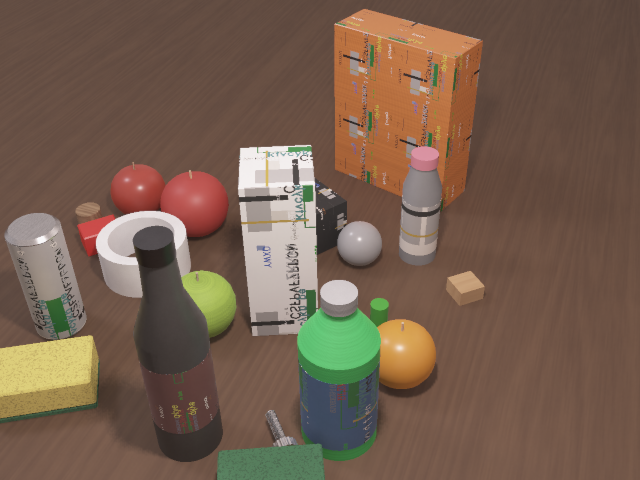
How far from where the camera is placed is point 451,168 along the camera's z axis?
3.111ft

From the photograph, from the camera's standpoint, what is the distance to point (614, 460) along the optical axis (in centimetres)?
67.0

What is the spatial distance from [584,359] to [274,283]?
0.325 meters

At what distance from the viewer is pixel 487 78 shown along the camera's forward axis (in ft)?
4.198

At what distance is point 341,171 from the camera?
1.051 metres

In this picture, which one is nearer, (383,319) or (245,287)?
(383,319)

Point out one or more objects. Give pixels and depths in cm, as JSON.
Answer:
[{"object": "can", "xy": [46, 275], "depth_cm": 74.3}, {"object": "bottle", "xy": [174, 353], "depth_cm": 59.2}]

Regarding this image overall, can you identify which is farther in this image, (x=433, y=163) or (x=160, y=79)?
(x=160, y=79)

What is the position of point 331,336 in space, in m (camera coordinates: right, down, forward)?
(0.009, 0.077, 0.600)

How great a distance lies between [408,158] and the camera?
960mm

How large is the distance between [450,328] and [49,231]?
1.383ft

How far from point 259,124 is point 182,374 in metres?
0.627

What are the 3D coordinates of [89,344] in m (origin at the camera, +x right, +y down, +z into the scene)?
(-0.227, 0.103, 0.740)

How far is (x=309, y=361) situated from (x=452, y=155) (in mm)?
421

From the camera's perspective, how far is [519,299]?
2.755 ft

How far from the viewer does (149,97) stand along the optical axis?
1.243 metres

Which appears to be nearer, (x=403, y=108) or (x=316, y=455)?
(x=316, y=455)

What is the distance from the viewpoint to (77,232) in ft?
3.120
